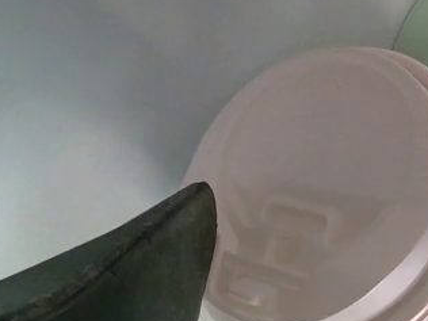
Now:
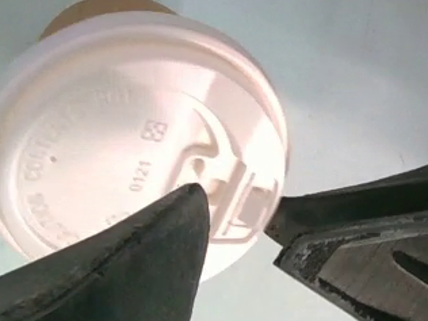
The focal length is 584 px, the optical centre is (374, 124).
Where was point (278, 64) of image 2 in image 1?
out of view
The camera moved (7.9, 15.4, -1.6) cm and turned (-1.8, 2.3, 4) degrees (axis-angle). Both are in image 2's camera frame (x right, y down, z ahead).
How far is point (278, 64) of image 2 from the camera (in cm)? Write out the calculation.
In image 1: out of view, so can't triangulate
Depth ≈ 32.9 cm
